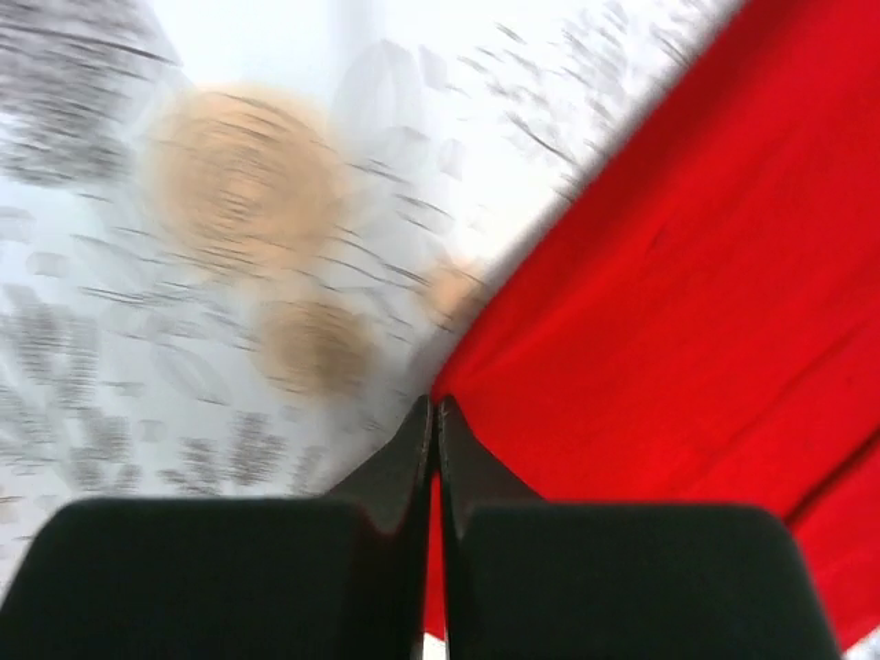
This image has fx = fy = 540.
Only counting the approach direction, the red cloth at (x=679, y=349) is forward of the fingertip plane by 0.015 m.
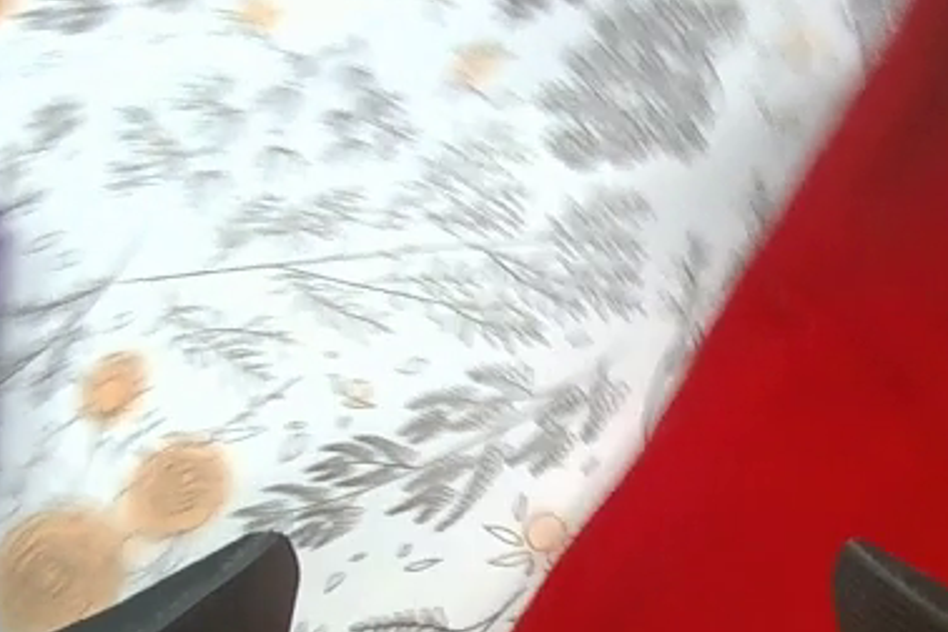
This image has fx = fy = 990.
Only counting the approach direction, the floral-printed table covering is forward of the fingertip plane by 0.179 m.
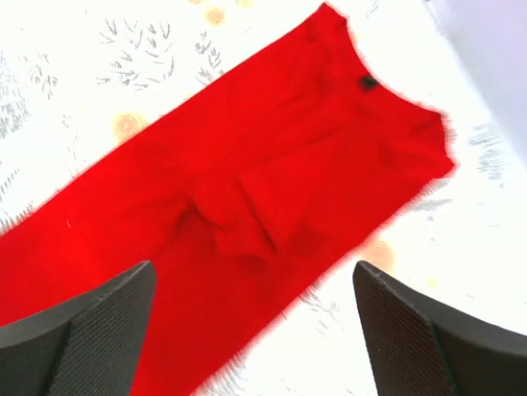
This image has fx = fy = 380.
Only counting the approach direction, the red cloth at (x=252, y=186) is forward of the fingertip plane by 0.185 m.
